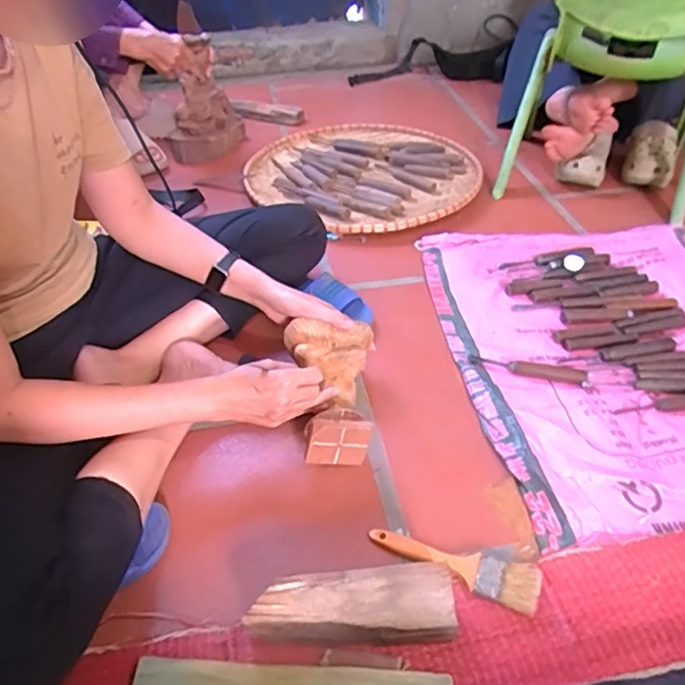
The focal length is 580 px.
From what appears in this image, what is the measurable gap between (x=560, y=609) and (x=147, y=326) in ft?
2.041

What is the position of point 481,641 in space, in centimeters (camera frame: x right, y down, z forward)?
(13.5, 29.2, 56.7)

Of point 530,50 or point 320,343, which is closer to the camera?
point 320,343

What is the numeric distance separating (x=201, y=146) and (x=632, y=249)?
3.025ft

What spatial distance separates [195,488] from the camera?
0.703m

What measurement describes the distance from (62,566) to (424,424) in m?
0.457

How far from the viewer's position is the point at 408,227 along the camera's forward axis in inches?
42.54

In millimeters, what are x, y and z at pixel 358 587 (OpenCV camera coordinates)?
(15, 231, 549)

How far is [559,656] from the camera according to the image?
1.829 ft

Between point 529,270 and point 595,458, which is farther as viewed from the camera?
point 529,270

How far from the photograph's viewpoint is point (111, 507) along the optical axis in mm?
570

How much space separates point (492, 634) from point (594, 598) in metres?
0.116

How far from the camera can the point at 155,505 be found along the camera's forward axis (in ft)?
2.143

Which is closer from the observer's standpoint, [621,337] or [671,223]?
[621,337]

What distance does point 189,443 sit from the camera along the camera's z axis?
747 mm

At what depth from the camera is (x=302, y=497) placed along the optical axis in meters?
0.690

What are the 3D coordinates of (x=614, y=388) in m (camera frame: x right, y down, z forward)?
(0.374, 0.063, 0.798)

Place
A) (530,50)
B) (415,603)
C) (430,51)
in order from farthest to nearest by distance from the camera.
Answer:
(430,51) → (530,50) → (415,603)

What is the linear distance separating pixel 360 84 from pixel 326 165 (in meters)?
0.510

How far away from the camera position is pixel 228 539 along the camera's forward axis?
0.650 meters

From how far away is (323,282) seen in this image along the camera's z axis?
0.907 metres

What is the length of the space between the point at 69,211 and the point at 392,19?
1397 millimetres

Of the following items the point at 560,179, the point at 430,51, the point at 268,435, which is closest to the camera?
the point at 268,435
